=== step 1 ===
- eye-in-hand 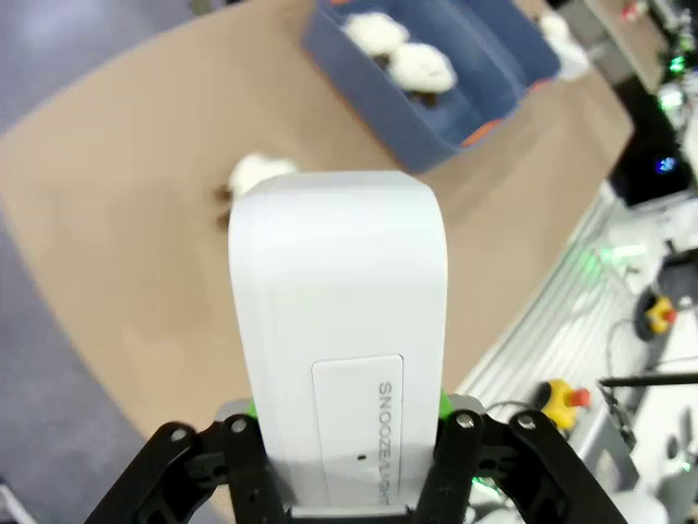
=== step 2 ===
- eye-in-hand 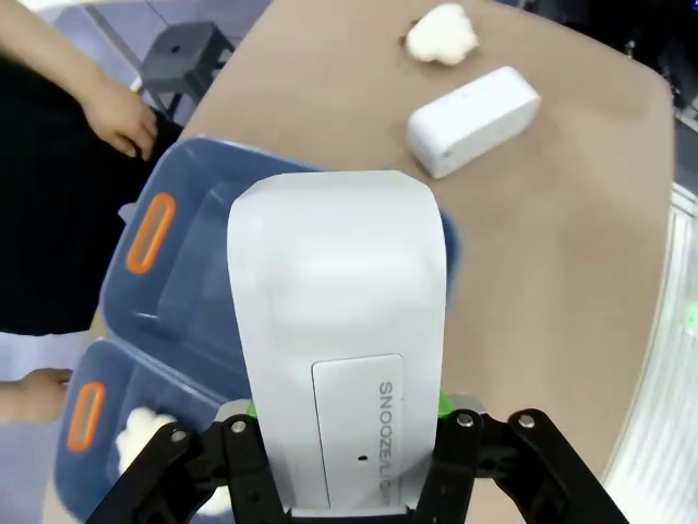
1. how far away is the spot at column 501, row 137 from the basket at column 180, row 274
14.3 inches.
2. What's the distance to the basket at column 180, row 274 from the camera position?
15.3 inches.
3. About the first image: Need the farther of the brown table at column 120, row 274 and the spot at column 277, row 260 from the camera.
The brown table at column 120, row 274.
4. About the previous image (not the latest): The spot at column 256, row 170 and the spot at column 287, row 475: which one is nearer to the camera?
The spot at column 287, row 475.
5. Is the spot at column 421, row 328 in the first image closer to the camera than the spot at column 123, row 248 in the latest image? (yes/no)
Yes.
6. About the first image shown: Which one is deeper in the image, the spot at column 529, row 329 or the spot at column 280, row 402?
The spot at column 529, row 329.
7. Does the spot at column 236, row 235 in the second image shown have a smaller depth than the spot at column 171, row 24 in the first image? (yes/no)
Yes.
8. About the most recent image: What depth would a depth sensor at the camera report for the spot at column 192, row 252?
15.5 inches.
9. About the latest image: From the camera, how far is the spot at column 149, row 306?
14.4 inches.
